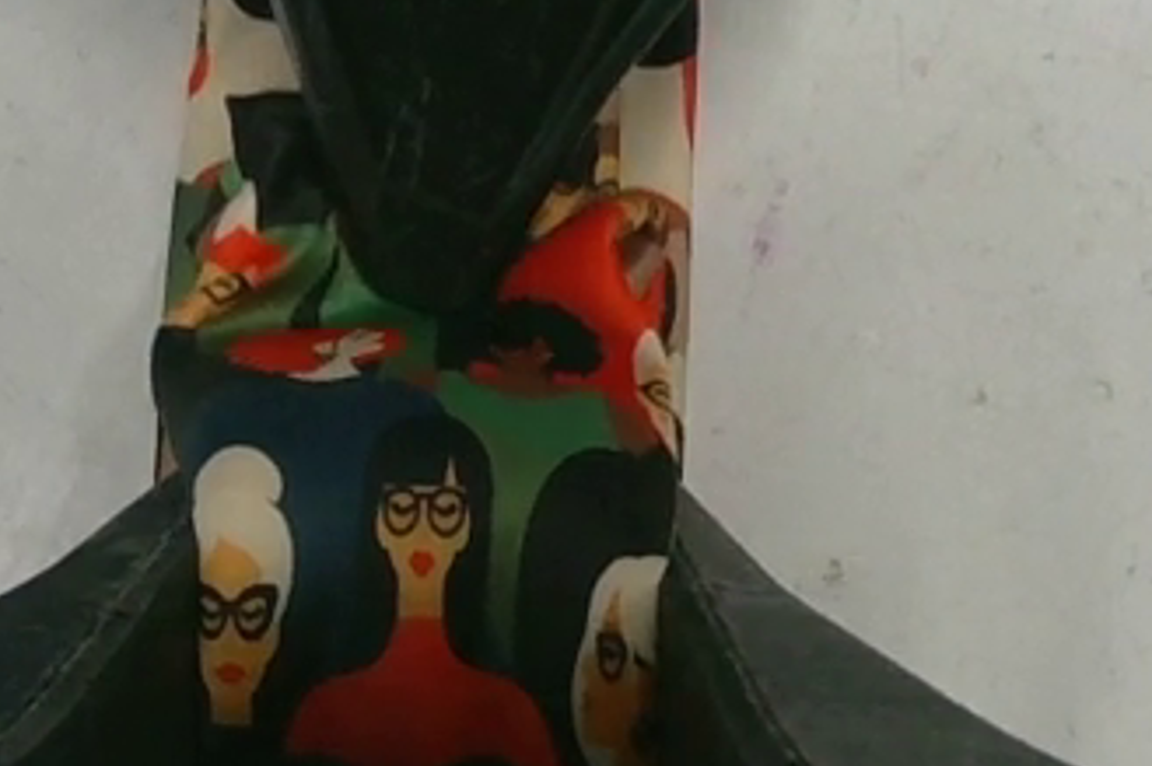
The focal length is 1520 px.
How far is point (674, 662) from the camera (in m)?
0.094
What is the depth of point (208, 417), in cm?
13.0
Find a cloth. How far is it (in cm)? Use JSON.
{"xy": [428, 459], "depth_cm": 12.4}
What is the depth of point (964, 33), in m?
0.198
